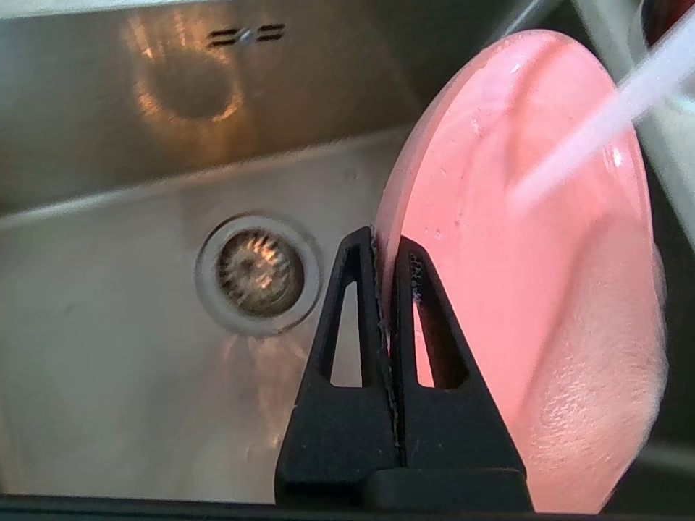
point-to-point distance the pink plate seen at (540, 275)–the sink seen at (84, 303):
35.4 cm
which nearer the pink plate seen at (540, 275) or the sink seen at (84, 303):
The pink plate
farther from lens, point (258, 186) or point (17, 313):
Point (258, 186)
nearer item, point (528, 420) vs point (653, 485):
Point (528, 420)
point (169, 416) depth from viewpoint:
38.5 cm
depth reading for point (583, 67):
18.3 cm
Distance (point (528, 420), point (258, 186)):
34.6 cm
